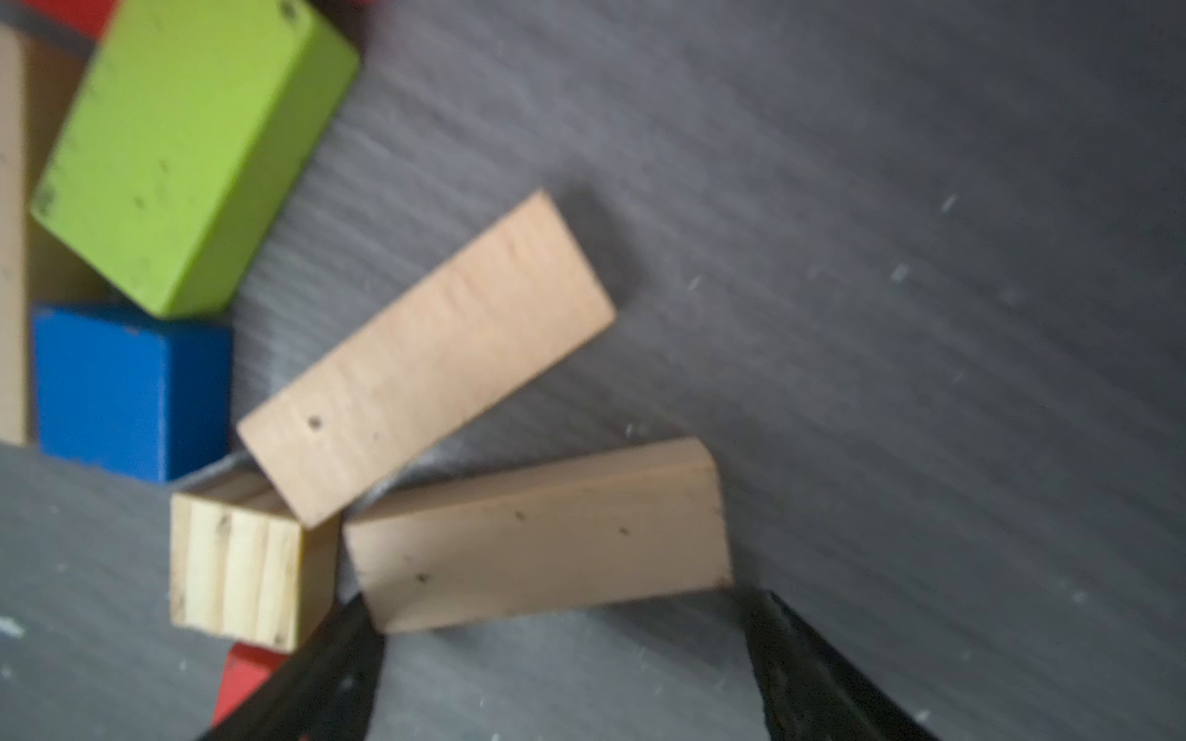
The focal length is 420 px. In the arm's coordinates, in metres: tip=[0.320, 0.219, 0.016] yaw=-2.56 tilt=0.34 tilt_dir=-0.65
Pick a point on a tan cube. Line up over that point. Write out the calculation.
Tan cube: pixel (253, 569)
Where the gripper would land: (569, 597)
Gap right in the image: about -0.067 m
Gap up in the image: about 0.011 m
Image right, in the arm's axes = (cos(yaw), sin(yaw)) = (cos(-2.56), sin(-2.56)) = (-0.836, -0.549)
Image up, in the arm's axes = (-sin(yaw), cos(yaw)) = (0.549, -0.836)
Move = gap right * image right + gap up * image up = -0.067 * (-0.836, -0.549) + 0.011 * (0.549, -0.836) = (0.062, 0.028) m
Target = tip + move = (0.320, 0.219) + (0.062, 0.028) = (0.382, 0.247) m
Length of the move = sqrt(0.062^2 + 0.028^2) = 0.068 m
Lined up before the move (within 0.02 m)? 0.068 >= 0.02, so no
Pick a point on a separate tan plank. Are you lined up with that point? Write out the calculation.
Separate tan plank: pixel (513, 304)
Where the gripper would land: (569, 597)
Gap right in the image: about -0.008 m
Gap up in the image: about 0.064 m
Image right, in the arm's axes = (cos(yaw), sin(yaw)) = (cos(-2.56), sin(-2.56)) = (-0.836, -0.549)
Image up, in the arm's axes = (-sin(yaw), cos(yaw)) = (0.549, -0.836)
Move = gap right * image right + gap up * image up = -0.008 * (-0.836, -0.549) + 0.064 * (0.549, -0.836) = (0.042, -0.049) m
Target = tip + move = (0.320, 0.219) + (0.042, -0.049) = (0.362, 0.170) m
Length of the move = sqrt(0.042^2 + (-0.049)^2) = 0.065 m
Lined up (within 0.02 m)? 0.065 >= 0.02, so no
